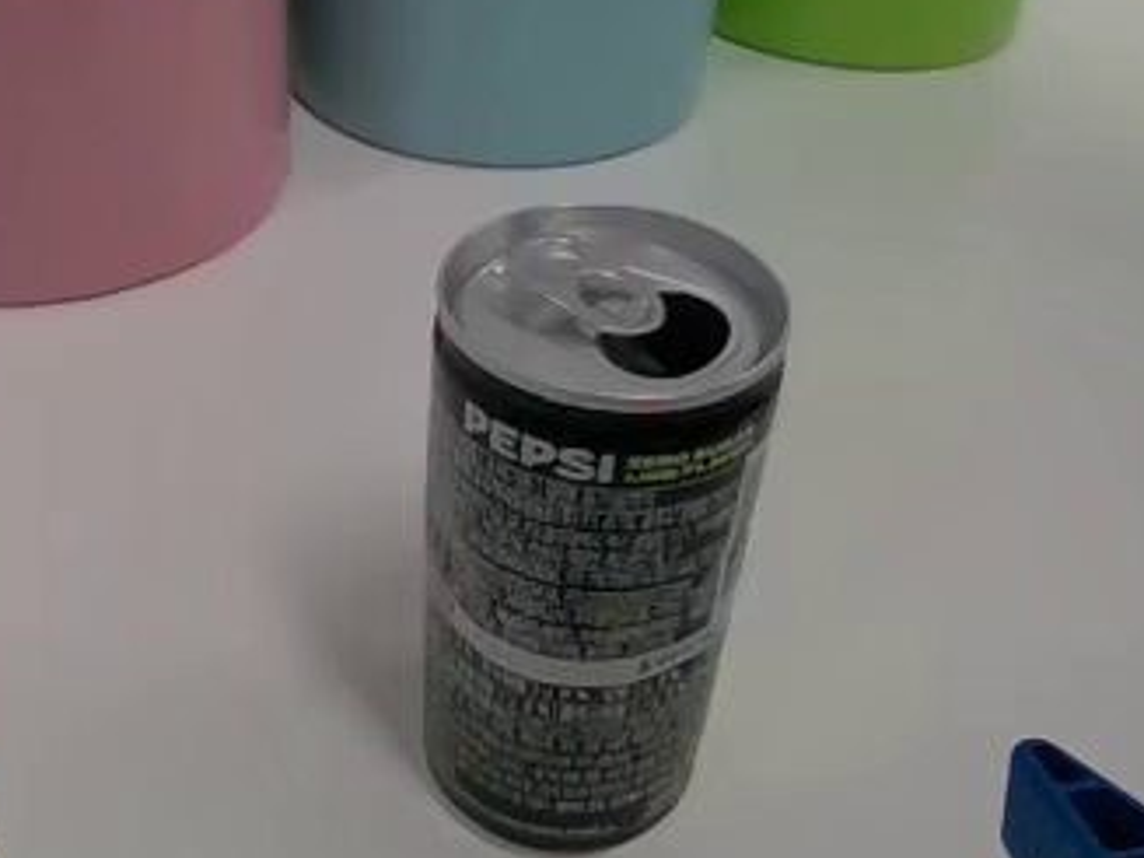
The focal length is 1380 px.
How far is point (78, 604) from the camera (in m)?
0.286
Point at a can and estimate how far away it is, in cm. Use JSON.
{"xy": [592, 572], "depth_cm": 19.9}
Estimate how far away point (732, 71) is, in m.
0.509
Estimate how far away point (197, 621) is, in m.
0.284
